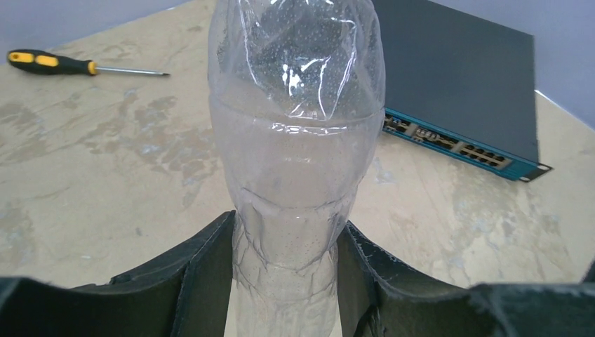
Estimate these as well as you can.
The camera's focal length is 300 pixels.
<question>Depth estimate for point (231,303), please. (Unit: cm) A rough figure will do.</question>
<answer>about 31 cm</answer>
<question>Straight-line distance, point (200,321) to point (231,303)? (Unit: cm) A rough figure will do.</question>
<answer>about 24 cm</answer>
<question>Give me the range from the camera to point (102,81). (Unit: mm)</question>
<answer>about 424 mm</answer>
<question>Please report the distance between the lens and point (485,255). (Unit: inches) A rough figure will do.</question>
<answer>about 14 in</answer>
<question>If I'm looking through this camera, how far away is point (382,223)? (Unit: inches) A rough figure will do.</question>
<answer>about 15 in</answer>
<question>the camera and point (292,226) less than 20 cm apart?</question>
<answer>yes</answer>
